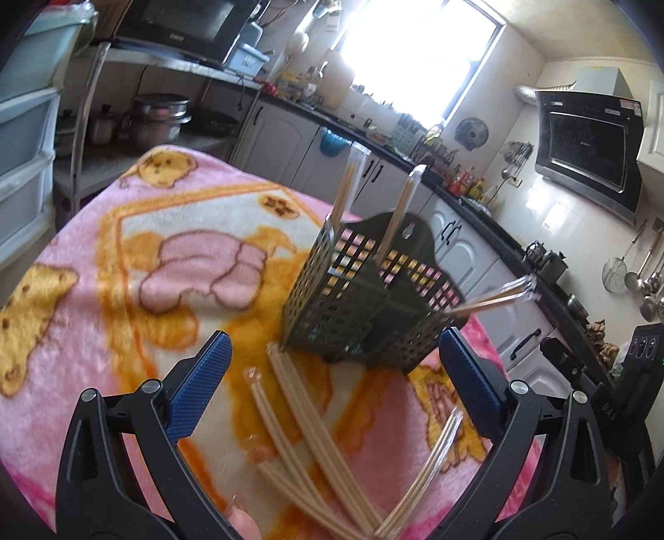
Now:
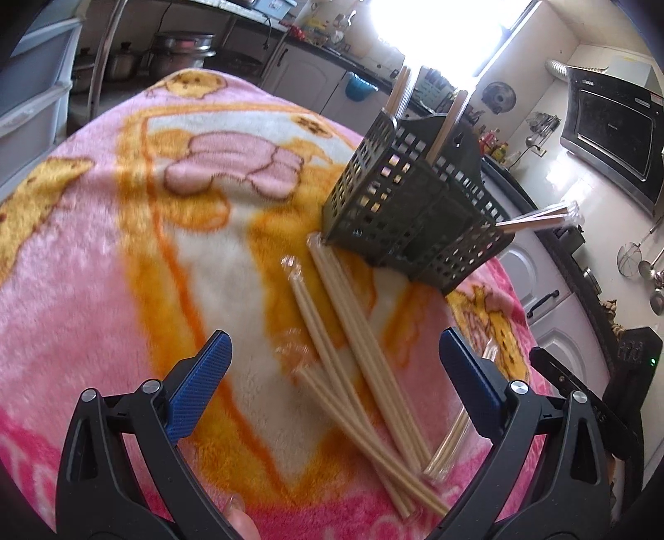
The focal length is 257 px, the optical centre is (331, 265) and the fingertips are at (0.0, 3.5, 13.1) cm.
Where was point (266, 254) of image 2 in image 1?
[231, 366]
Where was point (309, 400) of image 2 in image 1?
[269, 486]
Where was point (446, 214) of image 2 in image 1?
[394, 314]
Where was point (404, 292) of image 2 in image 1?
[361, 382]
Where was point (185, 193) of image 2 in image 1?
[159, 311]
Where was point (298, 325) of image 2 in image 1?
[258, 429]
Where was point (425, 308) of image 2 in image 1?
[382, 393]
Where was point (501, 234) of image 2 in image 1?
[455, 318]
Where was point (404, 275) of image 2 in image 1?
[362, 364]
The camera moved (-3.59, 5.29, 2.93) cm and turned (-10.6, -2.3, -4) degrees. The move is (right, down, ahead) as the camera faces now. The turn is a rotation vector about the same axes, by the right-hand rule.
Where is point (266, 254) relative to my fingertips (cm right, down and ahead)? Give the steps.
In image 1: (231, 366)
Lens distortion: too large to triangulate
Depth ≈ 18.6 cm
Right of the camera = (x − centre x) × depth ÷ focal length = (266 − 331) × 18.6 ÷ 257 = -4.7 cm
Down from the camera = (y − centre y) × depth ÷ focal length = (254 − 265) × 18.6 ÷ 257 = -0.8 cm
From the fingertips = (right, down, depth) − fingertips = (-4.7, -0.8, 18.6) − (0.0, 3.5, 13.1) = (-4.7, -4.3, 5.5) cm
Between the fingers? no
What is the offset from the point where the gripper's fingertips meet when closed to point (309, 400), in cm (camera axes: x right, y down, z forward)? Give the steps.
In image 1: (269, 486)
Lens distortion: too large to triangulate
Depth ≈ 13.2 cm
Right of the camera ≈ -1.2 cm
Down from the camera ≈ 7.8 cm
From the fingertips = (right, down, depth) − fingertips = (-1.2, 7.8, 13.2) − (0.0, 3.5, 13.1) = (-1.2, 4.3, 0.1) cm
Between the fingers? no
